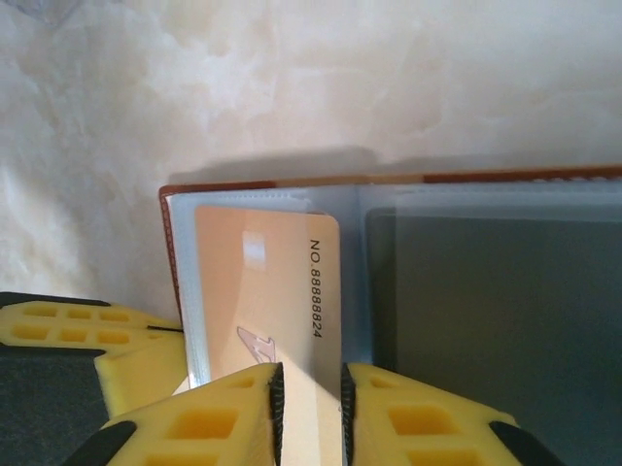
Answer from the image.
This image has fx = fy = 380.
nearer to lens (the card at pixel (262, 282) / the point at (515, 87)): the point at (515, 87)
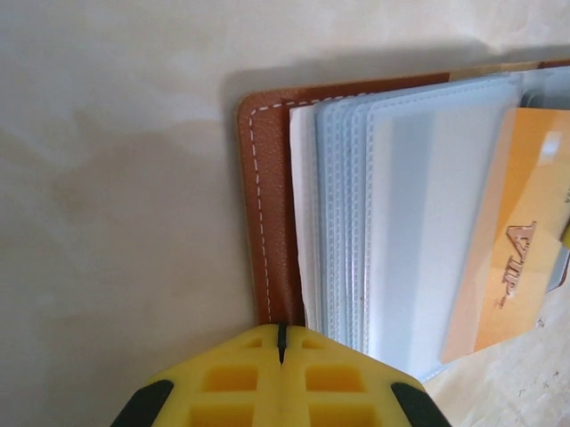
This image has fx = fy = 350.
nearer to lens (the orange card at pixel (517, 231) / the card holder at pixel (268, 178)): the card holder
